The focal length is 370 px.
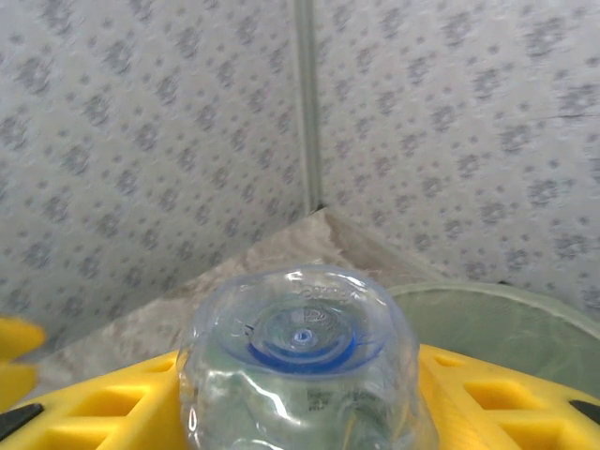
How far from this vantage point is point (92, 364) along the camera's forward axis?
0.612m

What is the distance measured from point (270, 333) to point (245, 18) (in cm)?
69.9

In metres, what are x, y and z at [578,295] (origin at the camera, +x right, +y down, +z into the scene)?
(0.413, 0.105, 0.539)

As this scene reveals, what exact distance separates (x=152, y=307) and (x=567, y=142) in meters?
0.723

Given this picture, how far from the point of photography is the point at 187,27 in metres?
0.594

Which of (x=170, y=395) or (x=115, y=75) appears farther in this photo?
(x=115, y=75)

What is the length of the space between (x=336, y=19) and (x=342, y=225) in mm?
428

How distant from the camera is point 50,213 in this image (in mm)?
583

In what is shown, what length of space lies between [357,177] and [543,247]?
38.6 centimetres

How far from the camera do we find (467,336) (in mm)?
343

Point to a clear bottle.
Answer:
[300,328]

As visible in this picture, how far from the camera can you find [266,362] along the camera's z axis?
0.069 meters

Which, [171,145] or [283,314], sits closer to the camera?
[283,314]

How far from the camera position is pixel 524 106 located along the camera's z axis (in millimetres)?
487

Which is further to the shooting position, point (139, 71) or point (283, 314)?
point (139, 71)

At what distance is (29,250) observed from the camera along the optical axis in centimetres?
58.7

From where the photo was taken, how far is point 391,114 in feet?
2.187

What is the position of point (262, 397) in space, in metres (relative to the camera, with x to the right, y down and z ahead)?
(-0.007, 0.030, 0.063)
